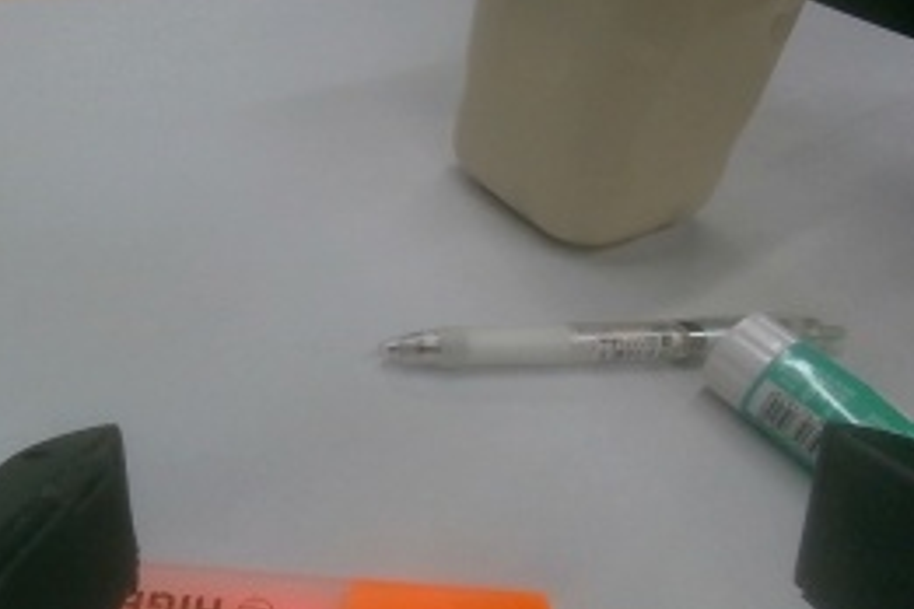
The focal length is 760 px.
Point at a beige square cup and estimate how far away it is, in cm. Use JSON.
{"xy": [618, 75], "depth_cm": 21.6}
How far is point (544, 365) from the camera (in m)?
0.22
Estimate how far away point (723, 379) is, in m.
0.21
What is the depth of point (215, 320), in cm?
21.7
